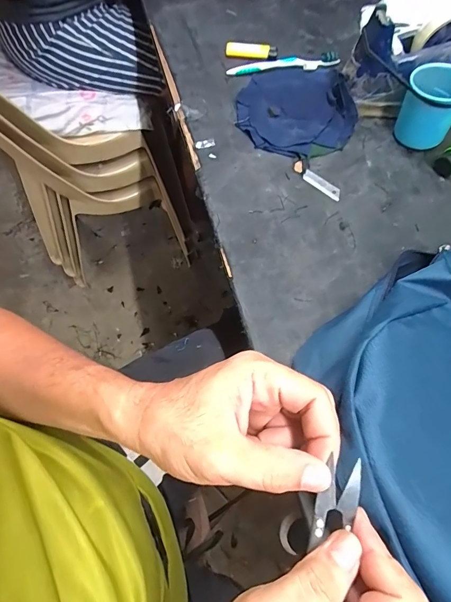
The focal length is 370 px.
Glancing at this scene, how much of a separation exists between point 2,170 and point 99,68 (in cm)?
104.1

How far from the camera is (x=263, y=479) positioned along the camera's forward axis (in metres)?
0.200

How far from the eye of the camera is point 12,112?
2.247 feet

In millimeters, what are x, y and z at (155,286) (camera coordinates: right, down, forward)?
(-251, -50, 1338)

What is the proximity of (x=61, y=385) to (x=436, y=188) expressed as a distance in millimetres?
511

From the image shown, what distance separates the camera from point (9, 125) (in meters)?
0.703

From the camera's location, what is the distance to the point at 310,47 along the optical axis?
0.607m

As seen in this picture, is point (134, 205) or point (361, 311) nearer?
point (361, 311)

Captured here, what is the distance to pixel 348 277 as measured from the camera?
0.446m

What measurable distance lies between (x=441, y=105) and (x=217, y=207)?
0.303 metres

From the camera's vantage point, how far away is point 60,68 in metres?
0.743

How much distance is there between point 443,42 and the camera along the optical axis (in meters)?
0.478

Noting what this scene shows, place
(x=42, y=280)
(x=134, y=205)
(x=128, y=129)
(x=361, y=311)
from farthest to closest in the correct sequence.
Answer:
(x=42, y=280)
(x=134, y=205)
(x=128, y=129)
(x=361, y=311)

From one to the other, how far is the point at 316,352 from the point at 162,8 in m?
0.638

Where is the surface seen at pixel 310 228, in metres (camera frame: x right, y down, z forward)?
(0.108, -0.092, 0.471)

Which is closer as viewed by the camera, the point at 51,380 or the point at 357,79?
the point at 51,380

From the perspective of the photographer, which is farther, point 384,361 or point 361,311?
point 361,311

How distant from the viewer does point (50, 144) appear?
769 millimetres

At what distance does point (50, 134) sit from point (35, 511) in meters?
0.723

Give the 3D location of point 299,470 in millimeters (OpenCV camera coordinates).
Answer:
(41, 93, 204)

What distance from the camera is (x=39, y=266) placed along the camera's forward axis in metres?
1.384

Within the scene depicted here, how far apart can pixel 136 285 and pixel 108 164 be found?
554 millimetres

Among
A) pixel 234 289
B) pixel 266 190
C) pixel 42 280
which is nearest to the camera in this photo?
pixel 234 289
